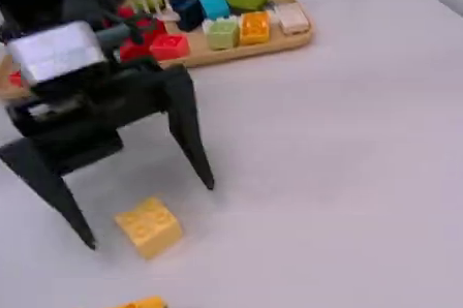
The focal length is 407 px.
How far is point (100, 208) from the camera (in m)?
0.32
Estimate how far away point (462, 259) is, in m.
0.27
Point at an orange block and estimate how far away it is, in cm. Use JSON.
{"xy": [255, 29], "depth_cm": 48.0}
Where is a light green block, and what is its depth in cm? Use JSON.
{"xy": [221, 32], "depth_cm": 47.3}
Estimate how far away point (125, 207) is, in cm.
32.1
